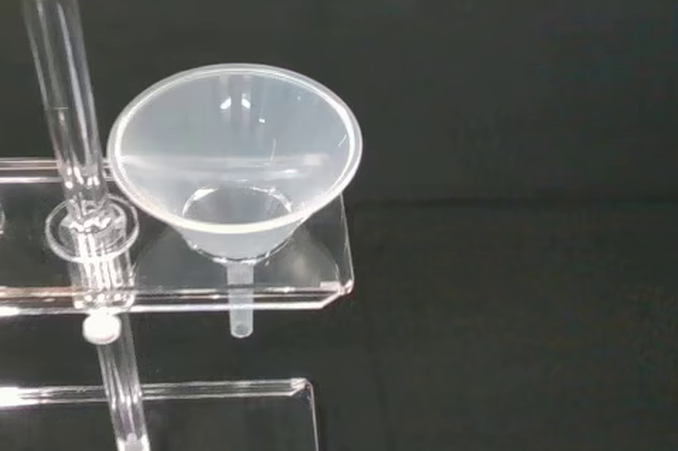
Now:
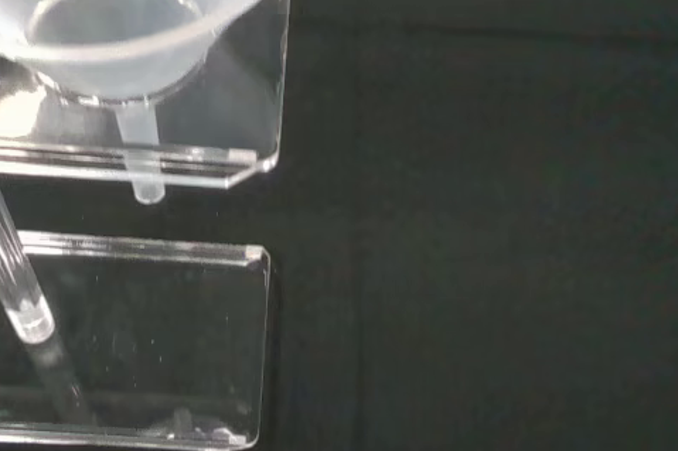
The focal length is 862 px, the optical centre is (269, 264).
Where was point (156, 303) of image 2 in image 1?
[226, 430]
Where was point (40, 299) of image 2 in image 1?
[143, 433]
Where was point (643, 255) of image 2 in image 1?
[602, 359]
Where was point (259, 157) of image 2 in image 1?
[342, 285]
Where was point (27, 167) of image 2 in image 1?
[186, 307]
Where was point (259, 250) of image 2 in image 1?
[303, 381]
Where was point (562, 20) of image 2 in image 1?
[509, 188]
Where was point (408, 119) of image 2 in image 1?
[402, 272]
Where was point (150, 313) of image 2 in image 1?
[223, 439]
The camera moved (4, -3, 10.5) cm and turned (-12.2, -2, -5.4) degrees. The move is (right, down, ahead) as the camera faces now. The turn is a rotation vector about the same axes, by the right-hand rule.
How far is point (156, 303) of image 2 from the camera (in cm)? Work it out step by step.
In image 1: (226, 430)
Lens distortion: small
With the camera's turn undone = (226, 430) rotated by (12.2, 2, 5.4) degrees = (250, 241)
Disparity in x = 250 − 156 = 94 px
Pixels from centre = 250 − 269 = -19 px
Depth = (focal length × move right − pixels from centre × move ahead) ÷ disparity = (862 × 4 − (-19) × 10.5) ÷ 94 = (3448 − (-199.5)) ÷ 94 = 3647.5 ÷ 94 = 38.8 cm
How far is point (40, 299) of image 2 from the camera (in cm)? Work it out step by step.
In image 1: (143, 433)
Lens distortion: small
With the camera's turn undone = (143, 433) rotated by (12.2, 2, 5.4) degrees = (169, 236)
Disparity in x = 169 − 40 = 129 px
Pixels from centre = 169 − 269 = -100 px
Depth = (focal length × move right − pixels from centre × move ahead) ÷ disparity = (862 × 4 − (-100) × 10.5) ÷ 129 = (3448 − (-1050)) ÷ 129 = 4498 ÷ 129 = 34.9 cm
